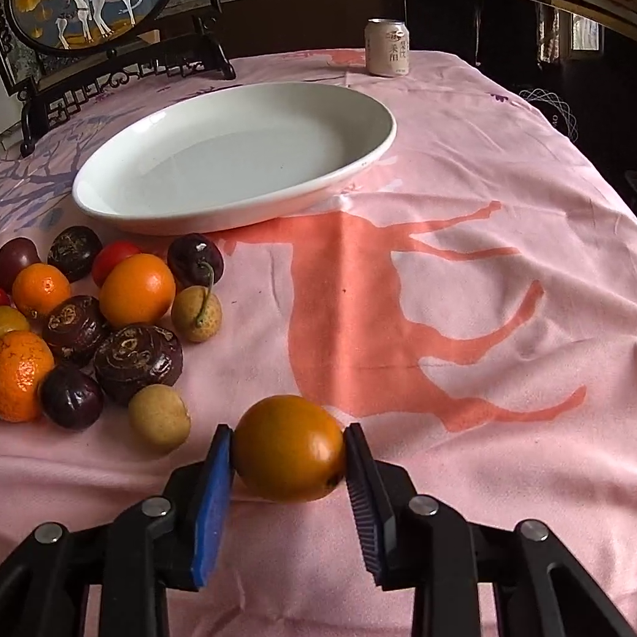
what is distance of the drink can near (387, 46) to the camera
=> It's about 39.9 cm away.
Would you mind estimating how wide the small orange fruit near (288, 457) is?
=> Something like 3.2 cm.
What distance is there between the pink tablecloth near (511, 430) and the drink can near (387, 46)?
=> It comes to 52.7 cm.
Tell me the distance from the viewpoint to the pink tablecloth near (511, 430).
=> Roughly 12.3 cm from the viewpoint.
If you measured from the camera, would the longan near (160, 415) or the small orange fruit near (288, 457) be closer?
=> Should be the small orange fruit.
